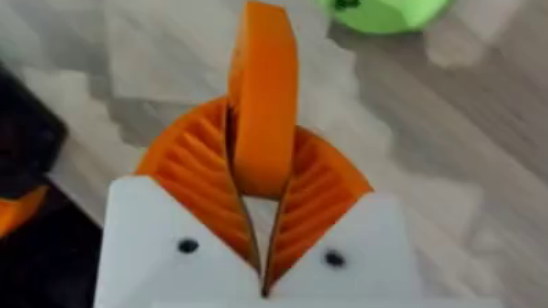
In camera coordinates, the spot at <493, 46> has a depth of 29.7cm.
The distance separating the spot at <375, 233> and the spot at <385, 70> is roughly 19.3cm.
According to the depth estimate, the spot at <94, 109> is 43.1cm from the camera.
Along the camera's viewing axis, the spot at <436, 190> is 33.9cm out.
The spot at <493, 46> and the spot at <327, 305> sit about 23.5cm from each other.
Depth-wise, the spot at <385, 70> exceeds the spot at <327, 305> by 20.6cm.
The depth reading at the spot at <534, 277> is 33.3cm.
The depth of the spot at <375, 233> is 15.5cm.
